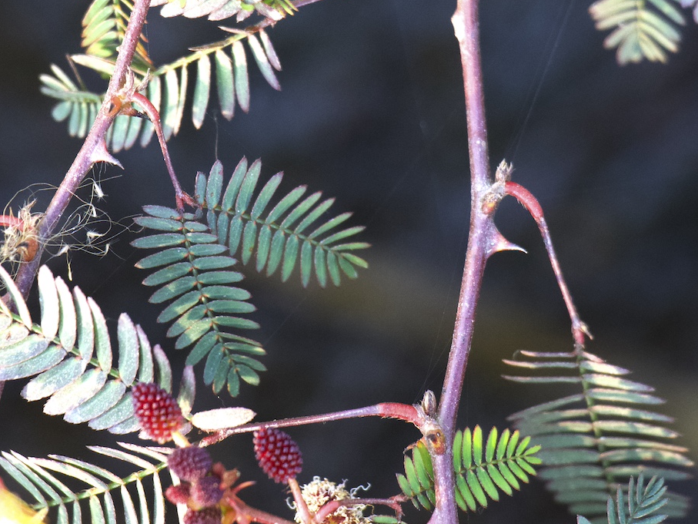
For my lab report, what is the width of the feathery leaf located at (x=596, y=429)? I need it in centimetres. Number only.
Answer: 1.8
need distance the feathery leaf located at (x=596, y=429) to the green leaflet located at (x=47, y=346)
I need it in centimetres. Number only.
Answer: 7.7
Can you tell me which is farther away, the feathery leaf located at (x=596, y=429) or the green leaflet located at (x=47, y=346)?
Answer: feathery leaf
